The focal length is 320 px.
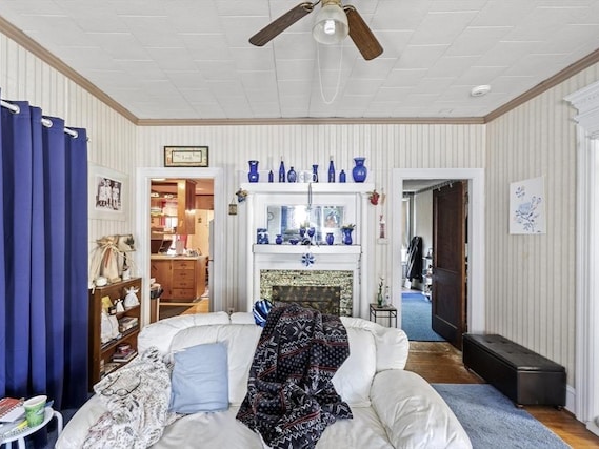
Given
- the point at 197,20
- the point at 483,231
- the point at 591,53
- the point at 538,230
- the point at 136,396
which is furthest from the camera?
the point at 483,231

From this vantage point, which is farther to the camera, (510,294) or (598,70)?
(510,294)

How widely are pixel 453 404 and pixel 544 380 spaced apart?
70 cm

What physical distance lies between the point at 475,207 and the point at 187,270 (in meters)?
4.83

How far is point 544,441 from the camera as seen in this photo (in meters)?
2.17

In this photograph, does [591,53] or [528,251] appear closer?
[591,53]

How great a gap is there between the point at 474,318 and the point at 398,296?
839mm

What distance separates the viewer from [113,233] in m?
3.13

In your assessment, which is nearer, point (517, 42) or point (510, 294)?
point (517, 42)

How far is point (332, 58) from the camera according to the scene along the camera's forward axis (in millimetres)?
2347

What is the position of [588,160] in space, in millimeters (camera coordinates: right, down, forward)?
(2068, -460, 2398)

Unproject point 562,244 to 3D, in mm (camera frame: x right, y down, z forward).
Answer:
(2068, 158, 2629)

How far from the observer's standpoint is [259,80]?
2686mm

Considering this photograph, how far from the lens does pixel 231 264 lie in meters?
3.70

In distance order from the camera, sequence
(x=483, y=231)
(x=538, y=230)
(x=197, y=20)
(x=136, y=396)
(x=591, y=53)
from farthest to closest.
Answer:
(x=483, y=231), (x=538, y=230), (x=591, y=53), (x=197, y=20), (x=136, y=396)

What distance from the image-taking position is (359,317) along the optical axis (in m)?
3.53

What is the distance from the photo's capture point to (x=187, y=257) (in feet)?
19.8

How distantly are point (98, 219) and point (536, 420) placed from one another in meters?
3.90

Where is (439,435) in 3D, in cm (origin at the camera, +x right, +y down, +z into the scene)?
(57, 87, 135)

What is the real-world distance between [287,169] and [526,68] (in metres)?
2.28

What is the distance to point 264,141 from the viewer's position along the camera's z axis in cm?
370

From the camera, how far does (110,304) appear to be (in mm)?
2904

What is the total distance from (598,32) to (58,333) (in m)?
4.04
